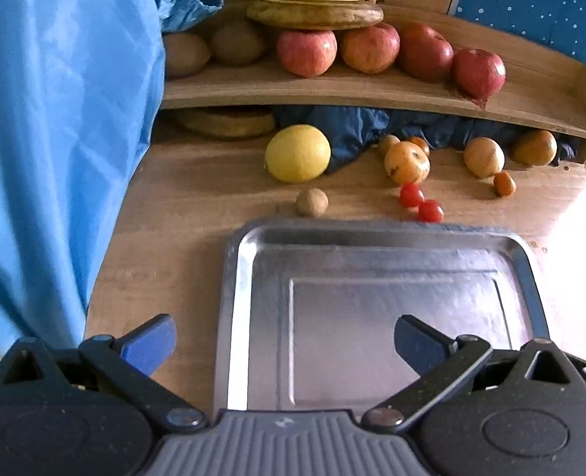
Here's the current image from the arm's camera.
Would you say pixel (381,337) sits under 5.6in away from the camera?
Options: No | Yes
No
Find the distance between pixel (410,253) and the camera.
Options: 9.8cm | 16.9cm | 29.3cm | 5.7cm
29.3cm
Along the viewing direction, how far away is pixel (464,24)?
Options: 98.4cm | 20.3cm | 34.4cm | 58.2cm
34.4cm
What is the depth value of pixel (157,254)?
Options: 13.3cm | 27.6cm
27.6cm
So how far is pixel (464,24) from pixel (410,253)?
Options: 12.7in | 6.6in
12.7in
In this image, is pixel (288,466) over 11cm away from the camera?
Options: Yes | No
No
